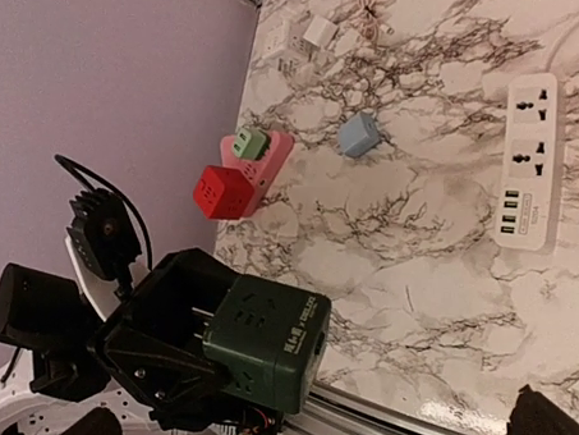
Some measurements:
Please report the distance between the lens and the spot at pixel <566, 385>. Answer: 30.0 cm
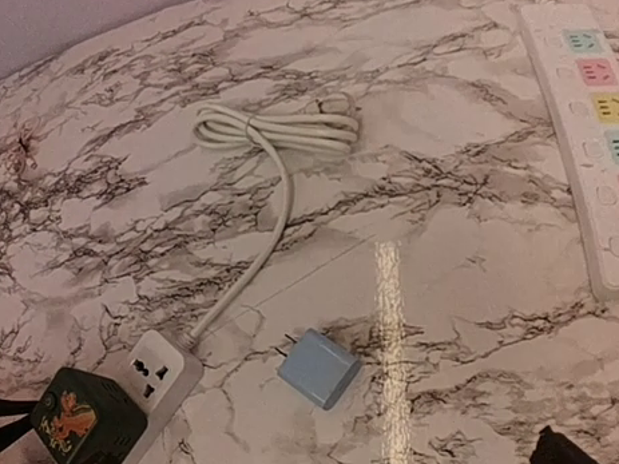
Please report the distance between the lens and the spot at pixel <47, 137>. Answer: 55.6 cm
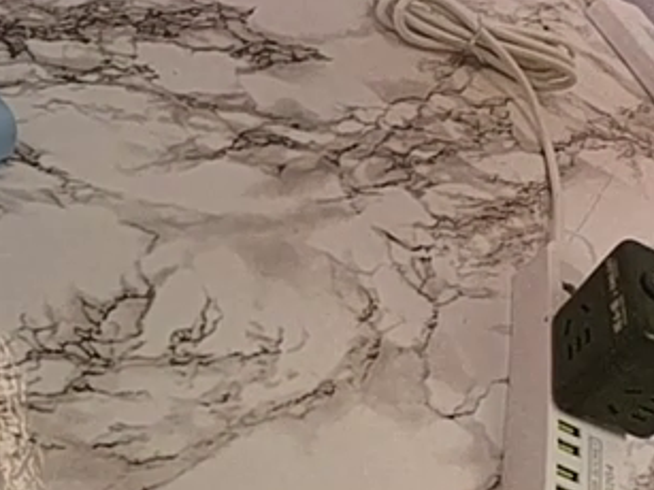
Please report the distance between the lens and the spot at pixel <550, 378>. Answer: 30.2 cm
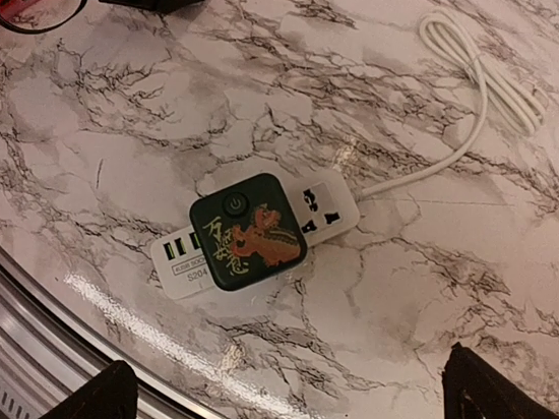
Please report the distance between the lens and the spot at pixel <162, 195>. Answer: 29.2 cm
